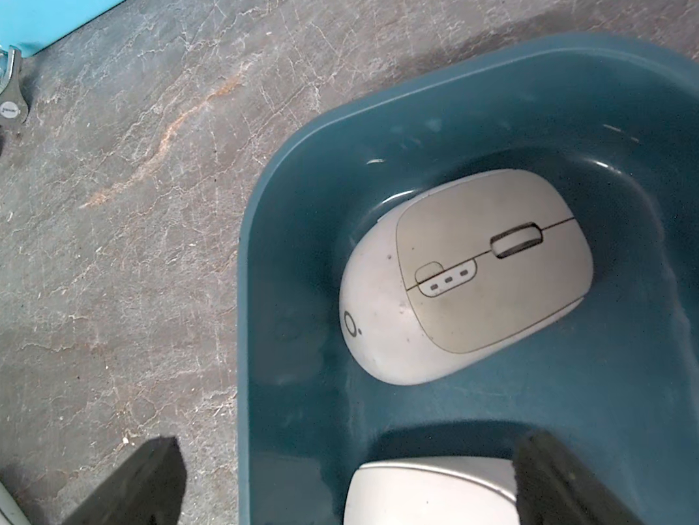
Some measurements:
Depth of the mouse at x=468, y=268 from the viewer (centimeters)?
15.7cm
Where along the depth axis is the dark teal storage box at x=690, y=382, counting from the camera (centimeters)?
14.9cm
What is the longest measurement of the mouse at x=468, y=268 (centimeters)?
10.2cm
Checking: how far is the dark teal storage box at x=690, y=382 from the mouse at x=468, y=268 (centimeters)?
8.2cm
